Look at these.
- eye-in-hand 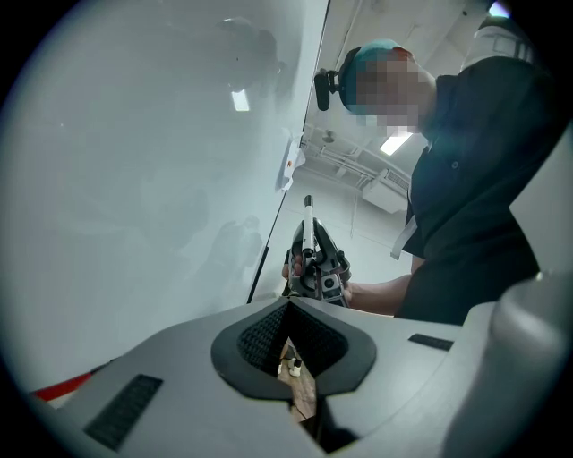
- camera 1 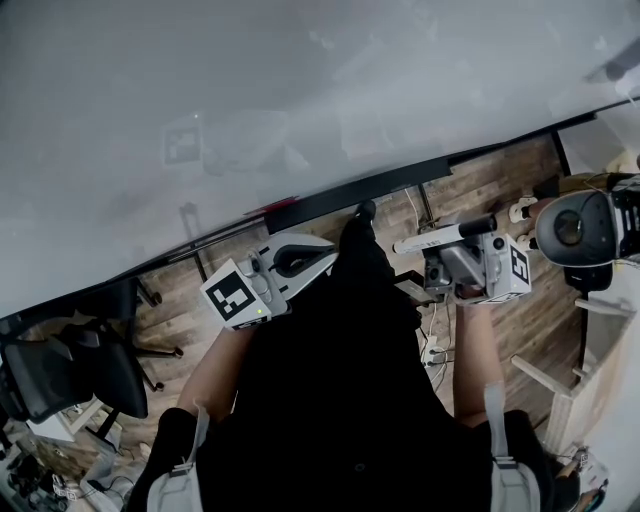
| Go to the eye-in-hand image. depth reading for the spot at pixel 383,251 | 261 centimetres. |
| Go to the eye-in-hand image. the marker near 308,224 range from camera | 22 centimetres. |
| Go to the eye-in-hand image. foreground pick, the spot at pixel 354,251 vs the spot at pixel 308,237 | The spot at pixel 308,237. |
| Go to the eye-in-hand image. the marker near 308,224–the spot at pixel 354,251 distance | 269 centimetres. |
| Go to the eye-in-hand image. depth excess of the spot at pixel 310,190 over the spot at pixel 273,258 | 60 centimetres. |
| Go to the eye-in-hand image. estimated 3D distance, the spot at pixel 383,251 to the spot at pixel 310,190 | 215 centimetres. |
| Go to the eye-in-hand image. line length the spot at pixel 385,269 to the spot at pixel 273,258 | 239 centimetres. |
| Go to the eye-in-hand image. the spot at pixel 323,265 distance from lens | 27 centimetres. |
